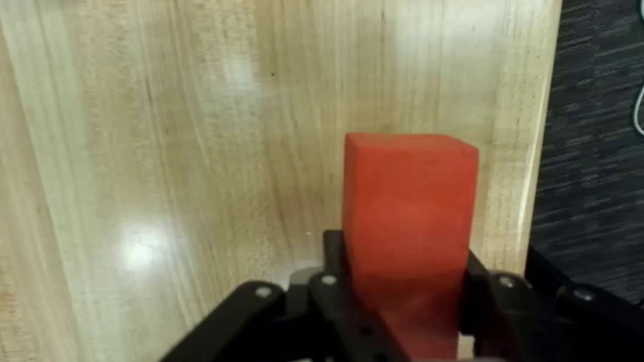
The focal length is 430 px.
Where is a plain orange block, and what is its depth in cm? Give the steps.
Position in the image: (409, 180)
Edges: (346, 242), (468, 248)
Apparent size = √((468 - 346)² + (248 - 242)²) = 122 px
Actual size ≈ 3.9 cm
Distance from the camera = focal length × actual size / apparent size = 430 × 3.9 / 122 = 13.7 cm
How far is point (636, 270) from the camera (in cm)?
135.7
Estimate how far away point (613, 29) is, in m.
1.135
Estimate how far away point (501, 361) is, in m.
0.097
